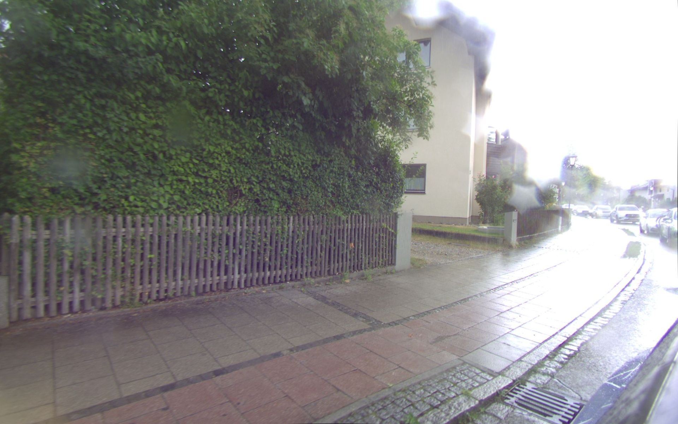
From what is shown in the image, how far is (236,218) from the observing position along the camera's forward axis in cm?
478

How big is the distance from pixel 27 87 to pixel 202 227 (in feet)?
8.52

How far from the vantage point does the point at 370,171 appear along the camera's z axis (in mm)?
6975

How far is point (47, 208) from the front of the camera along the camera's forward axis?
352cm

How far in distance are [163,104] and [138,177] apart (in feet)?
2.97

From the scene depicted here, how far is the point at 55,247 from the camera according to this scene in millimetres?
3534

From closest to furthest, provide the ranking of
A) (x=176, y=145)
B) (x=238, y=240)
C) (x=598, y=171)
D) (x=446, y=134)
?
(x=176, y=145)
(x=238, y=240)
(x=446, y=134)
(x=598, y=171)

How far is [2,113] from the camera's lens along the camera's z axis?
3558 mm

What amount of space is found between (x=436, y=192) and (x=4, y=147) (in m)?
15.5

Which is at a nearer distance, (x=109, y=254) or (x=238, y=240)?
(x=109, y=254)

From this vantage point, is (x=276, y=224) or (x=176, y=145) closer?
(x=176, y=145)

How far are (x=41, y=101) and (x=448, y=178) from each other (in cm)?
1536

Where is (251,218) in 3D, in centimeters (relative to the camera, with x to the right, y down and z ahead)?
(-116, 14, 489)

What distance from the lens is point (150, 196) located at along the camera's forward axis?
412 cm

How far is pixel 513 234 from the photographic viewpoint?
1141 cm

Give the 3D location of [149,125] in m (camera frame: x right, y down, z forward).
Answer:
(-2.19, -0.94, 4.16)

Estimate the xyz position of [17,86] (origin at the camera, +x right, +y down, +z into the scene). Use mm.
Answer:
(-3144, -1162, 3472)

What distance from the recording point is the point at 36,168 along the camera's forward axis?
3.45 m

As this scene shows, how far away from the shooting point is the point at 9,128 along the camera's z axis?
11.6ft

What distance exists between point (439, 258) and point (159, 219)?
6260 millimetres

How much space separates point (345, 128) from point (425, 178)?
11.5m

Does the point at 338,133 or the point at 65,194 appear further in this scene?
the point at 338,133

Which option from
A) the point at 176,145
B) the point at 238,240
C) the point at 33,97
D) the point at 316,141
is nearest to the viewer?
the point at 33,97
